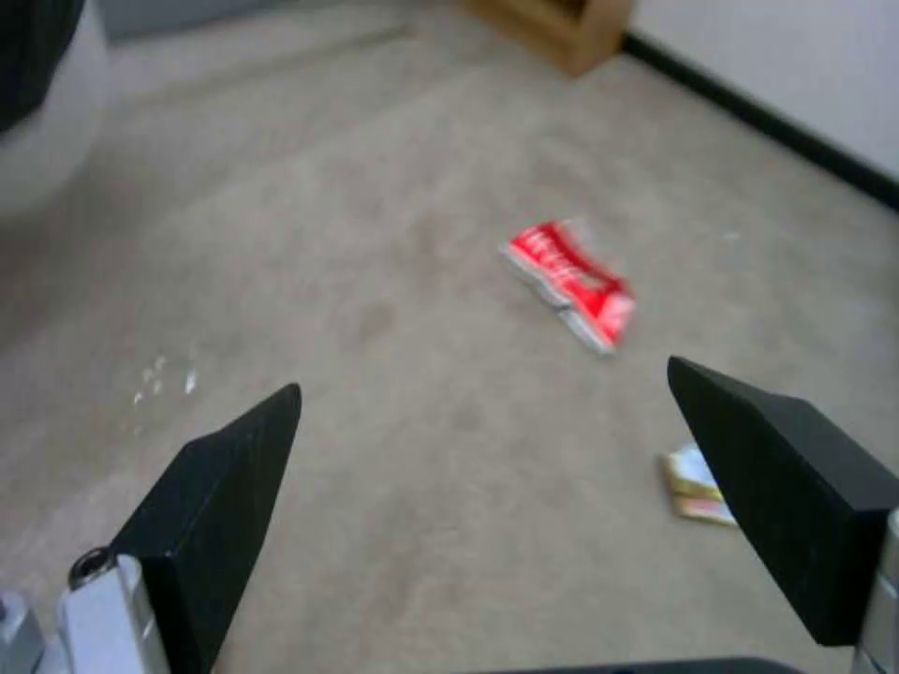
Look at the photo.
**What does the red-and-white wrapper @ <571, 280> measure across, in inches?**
2.9 inches

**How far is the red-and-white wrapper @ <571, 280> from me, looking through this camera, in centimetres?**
57.0 centimetres

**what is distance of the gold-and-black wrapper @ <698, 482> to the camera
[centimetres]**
45.3 centimetres

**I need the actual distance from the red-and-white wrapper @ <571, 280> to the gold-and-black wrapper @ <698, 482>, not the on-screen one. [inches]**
8.6 inches

